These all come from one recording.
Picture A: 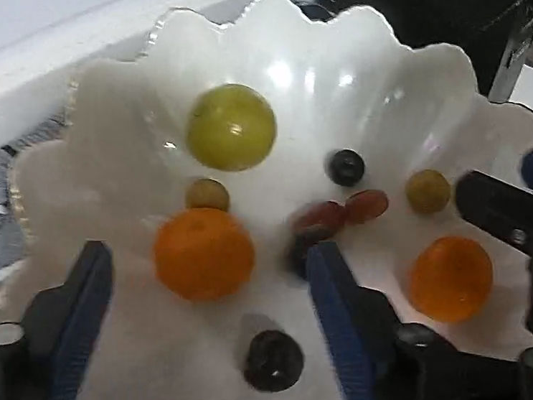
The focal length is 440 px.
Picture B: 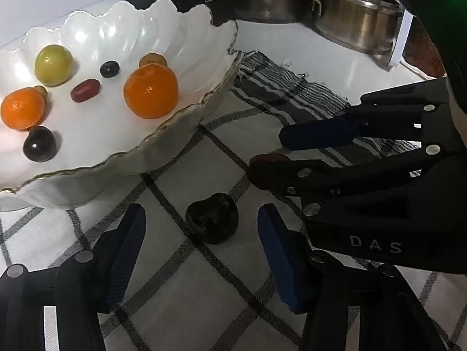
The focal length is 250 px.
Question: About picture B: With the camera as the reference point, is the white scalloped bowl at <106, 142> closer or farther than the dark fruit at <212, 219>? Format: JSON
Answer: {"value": "farther"}

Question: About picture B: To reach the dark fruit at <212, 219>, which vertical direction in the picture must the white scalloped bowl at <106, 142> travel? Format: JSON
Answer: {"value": "down"}

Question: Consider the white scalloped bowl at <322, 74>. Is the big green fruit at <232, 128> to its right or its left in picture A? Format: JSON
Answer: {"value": "left"}

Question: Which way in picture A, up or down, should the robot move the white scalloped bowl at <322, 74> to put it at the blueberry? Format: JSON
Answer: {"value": "down"}

